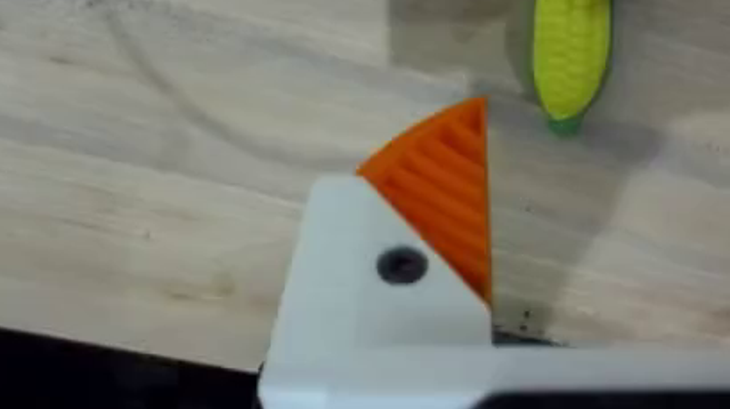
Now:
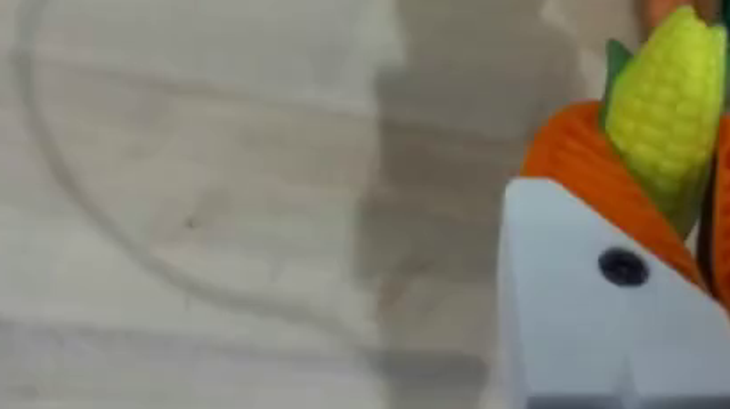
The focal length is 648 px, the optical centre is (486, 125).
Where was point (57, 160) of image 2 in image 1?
out of view
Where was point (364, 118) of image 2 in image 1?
out of view
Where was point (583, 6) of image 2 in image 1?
out of view
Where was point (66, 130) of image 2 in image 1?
out of view
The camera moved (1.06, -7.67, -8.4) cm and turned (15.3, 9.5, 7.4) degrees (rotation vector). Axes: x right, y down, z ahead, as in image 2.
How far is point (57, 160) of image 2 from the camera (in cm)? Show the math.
Same point in image 1: out of view, so can't triangulate
Depth by eye ≈ 33.4 cm
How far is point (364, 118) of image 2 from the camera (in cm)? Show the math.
Same point in image 1: out of view, so can't triangulate
Depth by eye ≈ 36.6 cm
